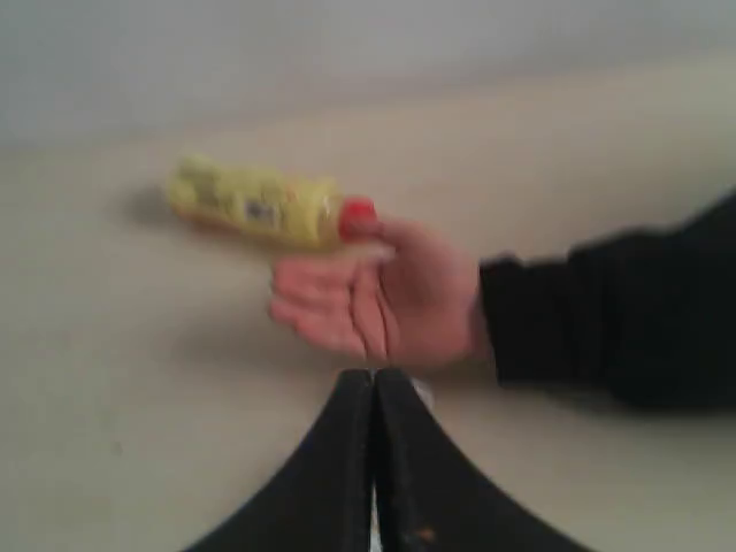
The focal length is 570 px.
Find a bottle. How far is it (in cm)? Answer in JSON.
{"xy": [297, 212], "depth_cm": 47.2}
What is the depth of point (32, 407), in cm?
48.1
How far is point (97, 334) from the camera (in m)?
0.510
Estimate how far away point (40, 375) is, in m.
0.498
